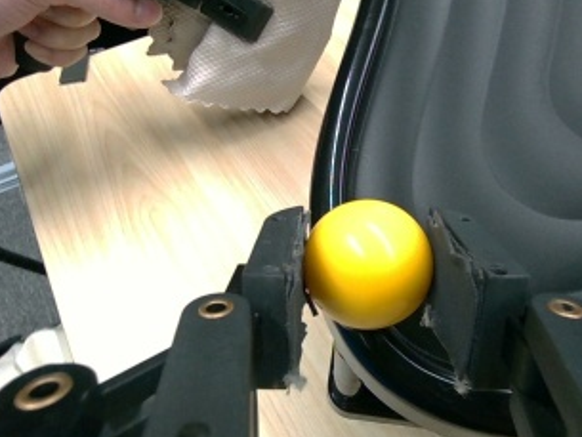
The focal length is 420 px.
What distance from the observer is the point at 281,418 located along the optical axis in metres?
0.206

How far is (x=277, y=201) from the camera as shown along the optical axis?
0.927ft

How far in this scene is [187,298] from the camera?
24.7 centimetres

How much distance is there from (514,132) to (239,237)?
0.174m

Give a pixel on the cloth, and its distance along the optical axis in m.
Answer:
(252, 65), 0.277 m

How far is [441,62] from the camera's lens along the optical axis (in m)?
0.158

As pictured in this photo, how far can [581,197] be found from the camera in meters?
0.133

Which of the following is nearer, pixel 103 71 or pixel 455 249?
pixel 455 249

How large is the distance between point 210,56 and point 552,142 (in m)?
0.205

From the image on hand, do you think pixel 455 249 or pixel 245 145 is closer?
pixel 455 249

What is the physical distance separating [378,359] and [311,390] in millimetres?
123

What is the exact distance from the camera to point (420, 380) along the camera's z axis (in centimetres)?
9.6

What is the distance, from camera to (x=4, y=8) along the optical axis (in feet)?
0.692

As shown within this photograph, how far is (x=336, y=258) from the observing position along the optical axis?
91 mm

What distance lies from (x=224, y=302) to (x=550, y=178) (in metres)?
0.125

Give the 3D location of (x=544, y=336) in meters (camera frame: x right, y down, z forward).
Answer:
(0.039, 0.018, 0.061)

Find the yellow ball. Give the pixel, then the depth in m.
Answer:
[367,264], 0.089 m

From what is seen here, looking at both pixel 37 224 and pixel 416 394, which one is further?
pixel 37 224

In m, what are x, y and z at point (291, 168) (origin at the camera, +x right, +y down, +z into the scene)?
(0.001, -0.036, 0.299)
